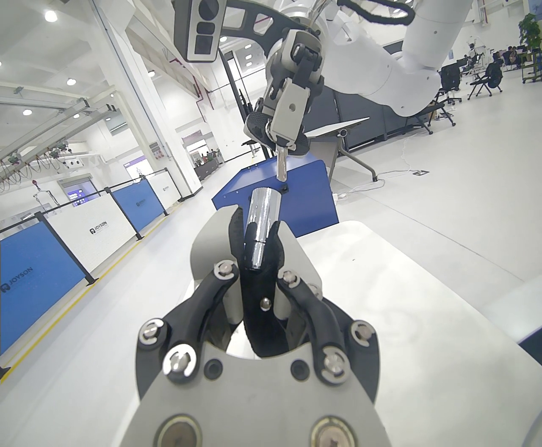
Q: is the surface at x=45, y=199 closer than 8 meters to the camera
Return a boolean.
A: True
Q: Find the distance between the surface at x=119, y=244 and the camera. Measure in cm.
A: 362.0
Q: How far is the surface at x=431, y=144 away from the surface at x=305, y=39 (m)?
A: 3.646
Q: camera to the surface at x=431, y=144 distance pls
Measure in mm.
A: 2735
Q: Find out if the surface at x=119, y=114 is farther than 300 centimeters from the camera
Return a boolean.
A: True
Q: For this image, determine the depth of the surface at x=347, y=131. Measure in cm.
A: 218.9
